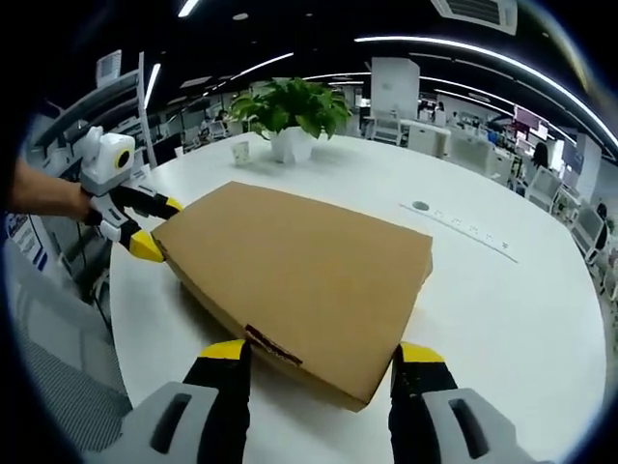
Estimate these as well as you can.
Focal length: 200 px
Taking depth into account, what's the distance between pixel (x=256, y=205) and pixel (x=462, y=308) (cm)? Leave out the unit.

28.2

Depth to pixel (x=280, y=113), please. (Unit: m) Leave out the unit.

0.457

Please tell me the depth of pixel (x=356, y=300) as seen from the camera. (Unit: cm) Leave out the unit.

11.7

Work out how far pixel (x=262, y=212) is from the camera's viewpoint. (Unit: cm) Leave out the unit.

20.0

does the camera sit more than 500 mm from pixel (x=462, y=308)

no

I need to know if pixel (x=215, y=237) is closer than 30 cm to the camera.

yes

